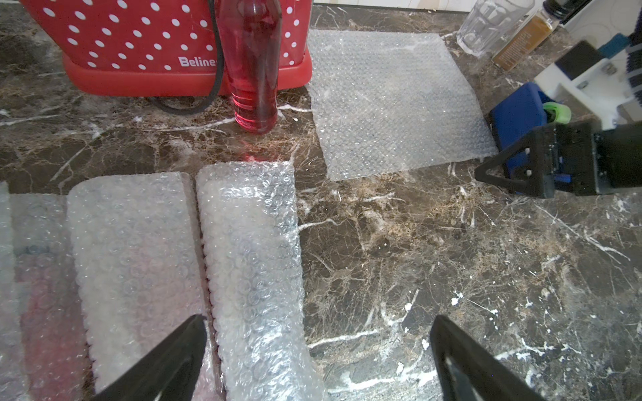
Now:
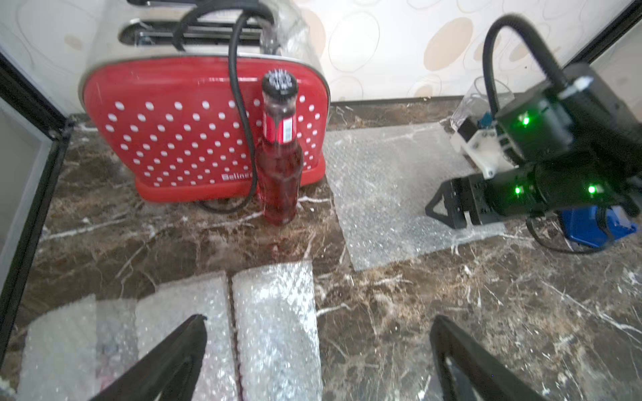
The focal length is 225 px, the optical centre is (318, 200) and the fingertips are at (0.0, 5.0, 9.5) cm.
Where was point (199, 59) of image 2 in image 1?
out of view
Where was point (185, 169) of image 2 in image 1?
[129, 45]
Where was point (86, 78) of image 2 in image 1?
out of view
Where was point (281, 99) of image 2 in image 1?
out of view
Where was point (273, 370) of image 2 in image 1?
[246, 271]
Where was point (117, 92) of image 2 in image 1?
out of view
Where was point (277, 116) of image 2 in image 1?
out of view
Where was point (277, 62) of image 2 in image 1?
out of view
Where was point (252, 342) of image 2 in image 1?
[221, 242]
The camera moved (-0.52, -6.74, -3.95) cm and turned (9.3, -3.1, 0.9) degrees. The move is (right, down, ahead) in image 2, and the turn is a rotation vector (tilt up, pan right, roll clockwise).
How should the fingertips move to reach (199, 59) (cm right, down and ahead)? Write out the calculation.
Same point in image 1: out of view, so can't triangulate
Depth ≈ 20.0 cm
Right of the camera ≈ -10.6 cm
Down from the camera ≈ -11.8 cm
Offset = (right, down, depth) - fingertips = (-10.6, -11.8, 20.0) - (0.0, 5.0, 9.5) = (-10.6, -16.8, 10.5) cm
Between the fingers? no
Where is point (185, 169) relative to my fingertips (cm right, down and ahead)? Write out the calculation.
Same point in image 1: (129, 45)
Lens distortion: small
Without the rotation = (129, 45) rotated by (-9.3, 3.1, -0.9) degrees = (162, 101)
Parallax in y = 101 - 169 = -68 px
Pixels from centre = 101 - 200 = -99 px
Depth = (focal length · move down - pixels from centre · move ahead) / parallax = (225 · (-6.74) - (-99) · (-3.95)) / (-68) = (-1516.5 - 391.05) / (-68) = -1907.55 / (-68) = 28.1 cm
Right of the camera ≈ -16.6 cm
Down from the camera ≈ -3.6 cm
Offset = (right, down, depth) - fingertips = (-16.6, -3.6, 28.1) - (0.0, 5.0, 9.5) = (-16.6, -8.6, 18.6) cm
Between the fingers? no
